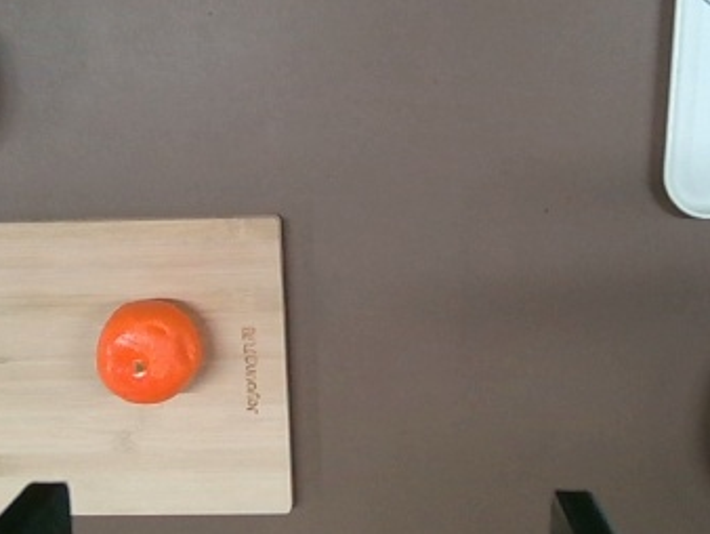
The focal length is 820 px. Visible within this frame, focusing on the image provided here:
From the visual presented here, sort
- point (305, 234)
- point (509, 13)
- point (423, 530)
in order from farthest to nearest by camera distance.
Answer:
point (423, 530) → point (305, 234) → point (509, 13)

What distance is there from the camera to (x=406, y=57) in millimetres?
593

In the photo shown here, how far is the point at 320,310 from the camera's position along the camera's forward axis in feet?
2.085

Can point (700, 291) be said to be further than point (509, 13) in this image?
Yes

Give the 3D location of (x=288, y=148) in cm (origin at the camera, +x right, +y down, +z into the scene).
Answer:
(-4.9, -9.0, 61.0)

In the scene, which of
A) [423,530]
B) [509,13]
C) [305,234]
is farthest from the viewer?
[423,530]

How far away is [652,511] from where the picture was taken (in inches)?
26.16

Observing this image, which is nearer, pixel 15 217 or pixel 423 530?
pixel 15 217

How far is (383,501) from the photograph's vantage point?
668 millimetres

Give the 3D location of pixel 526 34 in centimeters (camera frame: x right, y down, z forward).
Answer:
(12.6, -17.0, 58.7)

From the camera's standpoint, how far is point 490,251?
62.2 cm

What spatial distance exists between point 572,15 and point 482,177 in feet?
0.442

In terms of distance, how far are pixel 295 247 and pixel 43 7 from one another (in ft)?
0.844

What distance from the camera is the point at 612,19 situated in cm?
58.3

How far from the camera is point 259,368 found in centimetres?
63.6

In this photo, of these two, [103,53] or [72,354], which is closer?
[103,53]

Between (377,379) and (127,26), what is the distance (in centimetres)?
32.8

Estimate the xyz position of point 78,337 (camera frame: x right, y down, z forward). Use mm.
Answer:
(-214, 54, 635)

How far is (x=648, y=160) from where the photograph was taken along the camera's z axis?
1.984ft

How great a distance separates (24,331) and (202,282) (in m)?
0.146

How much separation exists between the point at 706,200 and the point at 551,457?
234 mm

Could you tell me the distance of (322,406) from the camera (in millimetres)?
652

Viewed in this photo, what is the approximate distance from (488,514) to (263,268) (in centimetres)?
27.1
